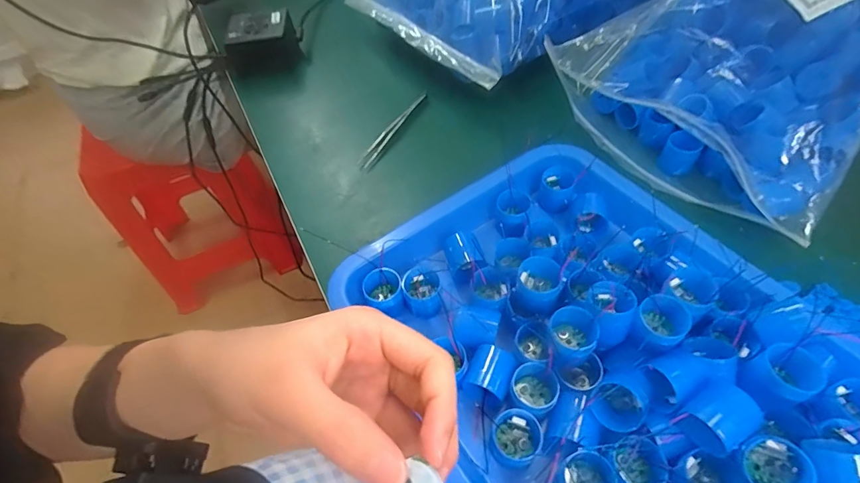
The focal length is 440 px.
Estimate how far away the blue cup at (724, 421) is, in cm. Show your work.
Edges: (746, 393), (695, 445)
Actual size across the line of sight ≈ 4.1 cm
Size in the image = √((746 − 695)² + (445 − 393)²) = 73 px
Distance from the camera = focal length × actual size ÷ size in the image = 440 × 4.1 ÷ 73 = 24.7 cm
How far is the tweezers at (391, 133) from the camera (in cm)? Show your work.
Edges: (425, 92), (364, 171)
Actual size across the line of sight ≈ 11.0 cm
Size in the image = √((425 − 364)² + (171 − 92)²) = 100 px
Distance from the camera = focal length × actual size ÷ size in the image = 440 × 11.0 ÷ 100 = 48.4 cm
